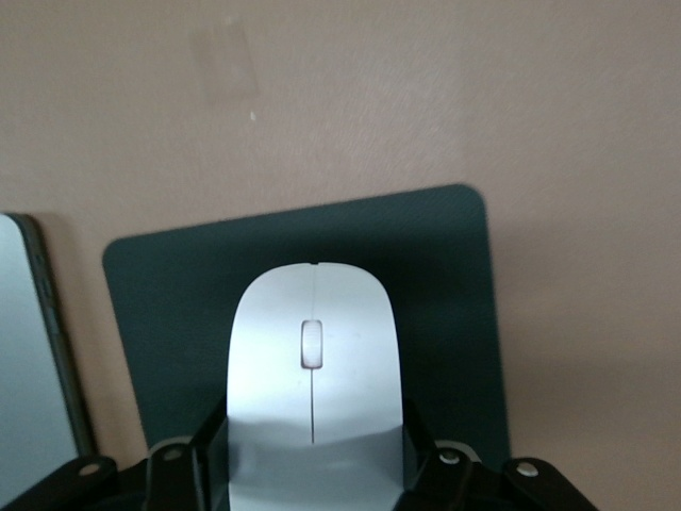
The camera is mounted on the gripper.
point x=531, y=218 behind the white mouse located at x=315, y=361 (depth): 28 millimeters
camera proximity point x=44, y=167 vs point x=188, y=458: point x=188, y=458
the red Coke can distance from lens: no red Coke can in this image
